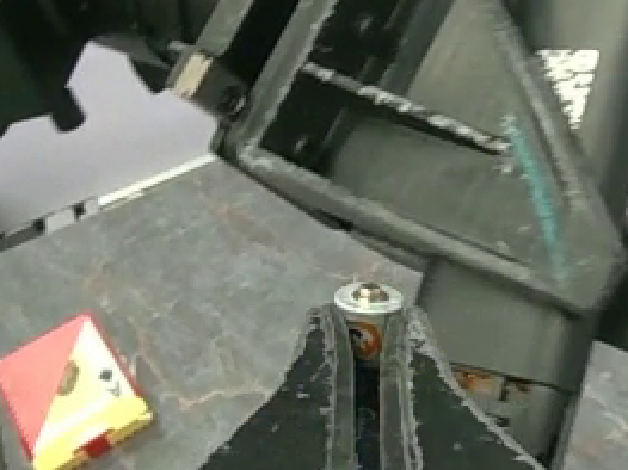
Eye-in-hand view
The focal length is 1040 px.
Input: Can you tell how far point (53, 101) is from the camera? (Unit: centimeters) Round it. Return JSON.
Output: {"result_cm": 31}
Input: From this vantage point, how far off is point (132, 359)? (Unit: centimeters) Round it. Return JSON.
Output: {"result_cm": 61}
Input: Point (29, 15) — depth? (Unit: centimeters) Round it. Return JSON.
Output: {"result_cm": 29}
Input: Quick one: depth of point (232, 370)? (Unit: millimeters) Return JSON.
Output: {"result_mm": 587}
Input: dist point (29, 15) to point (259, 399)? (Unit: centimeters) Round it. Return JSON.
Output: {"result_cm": 32}
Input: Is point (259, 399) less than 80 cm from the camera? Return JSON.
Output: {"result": true}
